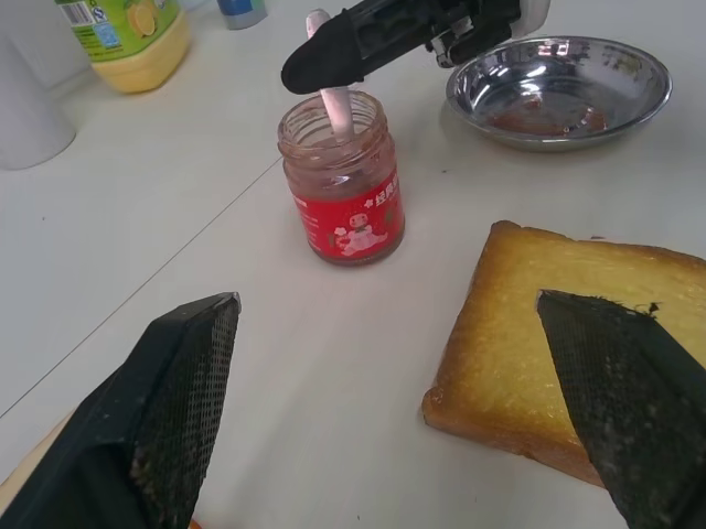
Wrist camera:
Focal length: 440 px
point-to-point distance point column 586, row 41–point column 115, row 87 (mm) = 465
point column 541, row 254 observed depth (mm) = 199
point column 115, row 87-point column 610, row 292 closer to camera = point column 610, row 292
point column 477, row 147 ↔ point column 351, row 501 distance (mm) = 241
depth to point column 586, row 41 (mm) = 318
